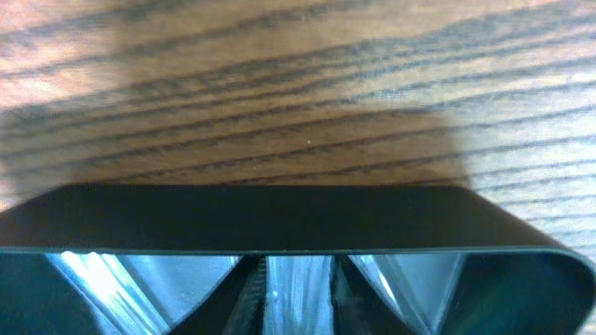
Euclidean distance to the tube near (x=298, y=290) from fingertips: 4.3 cm
